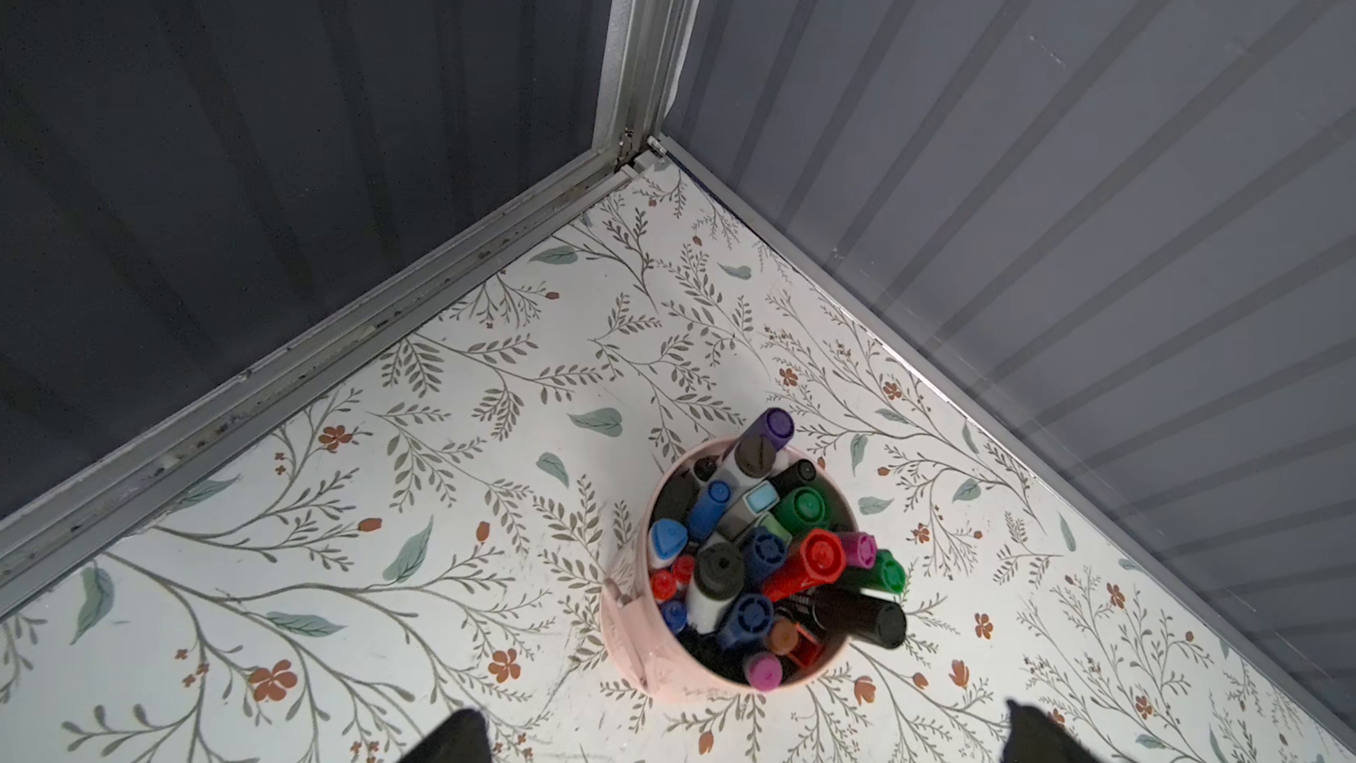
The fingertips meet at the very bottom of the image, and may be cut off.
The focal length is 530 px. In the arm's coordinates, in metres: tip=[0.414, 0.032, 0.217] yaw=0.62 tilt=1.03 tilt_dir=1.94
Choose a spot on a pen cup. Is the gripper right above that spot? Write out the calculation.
Pen cup: at (676, 667)
Where the gripper would land: (581, 742)
Gap right in the picture ≈ 0.017 m
Gap up in the picture ≈ 0.021 m
Picture right, in the arm's axes = (cos(yaw), sin(yaw)) = (cos(0.62), sin(0.62)) = (0.814, 0.581)
Picture up, in the arm's axes = (-sin(yaw), cos(yaw)) = (-0.581, 0.814)
Move = gap right · picture right + gap up · picture up = 0.017 · (0.814, 0.581) + 0.021 · (-0.581, 0.814) = (0.002, 0.027) m
Target = tip + move = (0.414, 0.032) + (0.002, 0.027) = (0.416, 0.059) m
Length of the move = √(0.002² + 0.027²) = 0.027 m
Lined up (within 0.02 m)? 0.027 ≥ 0.02, so no
